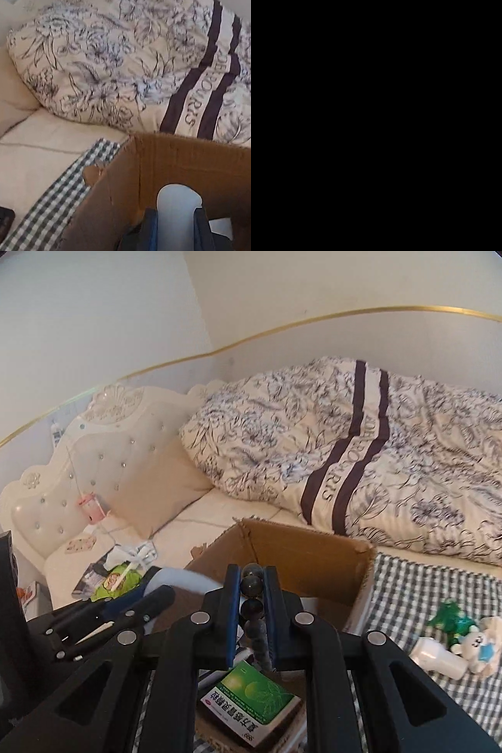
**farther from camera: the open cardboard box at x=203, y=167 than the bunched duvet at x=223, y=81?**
no

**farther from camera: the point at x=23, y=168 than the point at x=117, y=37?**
no

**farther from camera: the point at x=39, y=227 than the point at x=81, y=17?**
no

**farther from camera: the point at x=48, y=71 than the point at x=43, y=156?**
yes

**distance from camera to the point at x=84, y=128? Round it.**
The distance from the camera to the point at x=84, y=128 is 25 inches.

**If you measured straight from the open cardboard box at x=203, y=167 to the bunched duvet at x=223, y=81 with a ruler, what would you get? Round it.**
As the crow flies, the open cardboard box at x=203, y=167 to the bunched duvet at x=223, y=81 is 17 inches.

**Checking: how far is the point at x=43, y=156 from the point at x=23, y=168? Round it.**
As the crow flies, the point at x=43, y=156 to the point at x=23, y=168 is 2 inches.

